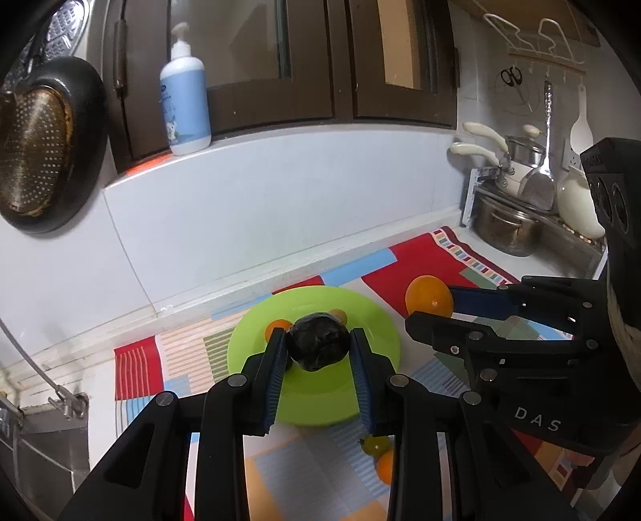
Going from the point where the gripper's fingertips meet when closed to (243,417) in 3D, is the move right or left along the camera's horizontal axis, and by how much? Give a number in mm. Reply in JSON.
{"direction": "left", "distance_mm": 23}

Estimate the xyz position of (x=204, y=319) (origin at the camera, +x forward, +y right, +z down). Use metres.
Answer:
(0.345, -0.174, 0.072)

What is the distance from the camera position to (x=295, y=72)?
11.73 inches

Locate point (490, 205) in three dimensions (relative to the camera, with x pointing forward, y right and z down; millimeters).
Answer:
(458, 403, -155)

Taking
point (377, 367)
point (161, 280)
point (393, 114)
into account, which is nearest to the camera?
point (377, 367)

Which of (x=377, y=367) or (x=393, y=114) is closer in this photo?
(x=377, y=367)

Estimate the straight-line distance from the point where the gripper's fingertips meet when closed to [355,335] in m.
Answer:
0.03

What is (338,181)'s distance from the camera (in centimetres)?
36.9

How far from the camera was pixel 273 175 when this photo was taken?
0.31 m

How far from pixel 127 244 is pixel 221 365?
20.7 centimetres

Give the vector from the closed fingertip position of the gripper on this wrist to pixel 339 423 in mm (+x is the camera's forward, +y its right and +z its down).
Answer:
(99, 24, 129)

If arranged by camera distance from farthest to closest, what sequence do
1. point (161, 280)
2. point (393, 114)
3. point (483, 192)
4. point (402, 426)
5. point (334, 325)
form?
point (483, 192)
point (393, 114)
point (161, 280)
point (334, 325)
point (402, 426)

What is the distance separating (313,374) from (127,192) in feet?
1.05

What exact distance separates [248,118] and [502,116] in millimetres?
672

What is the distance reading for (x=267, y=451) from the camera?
0.669ft

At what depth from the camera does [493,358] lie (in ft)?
0.26

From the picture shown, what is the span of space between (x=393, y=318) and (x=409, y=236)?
22.0 cm

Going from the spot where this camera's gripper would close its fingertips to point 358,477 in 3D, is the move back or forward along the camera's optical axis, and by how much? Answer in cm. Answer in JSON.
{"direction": "forward", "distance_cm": 4.6}

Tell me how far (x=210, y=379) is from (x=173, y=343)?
0.09 metres

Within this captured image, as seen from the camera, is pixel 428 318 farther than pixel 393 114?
No

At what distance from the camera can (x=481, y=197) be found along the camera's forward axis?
0.49 meters

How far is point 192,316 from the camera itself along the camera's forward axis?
0.34 m

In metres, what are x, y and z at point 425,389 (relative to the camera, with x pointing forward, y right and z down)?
(0.070, 0.036, 0.040)

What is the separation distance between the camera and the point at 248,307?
36.8 cm

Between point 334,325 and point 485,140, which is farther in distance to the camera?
point 485,140

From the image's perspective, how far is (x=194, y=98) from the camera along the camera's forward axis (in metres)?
0.21

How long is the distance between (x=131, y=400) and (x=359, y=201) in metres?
0.48
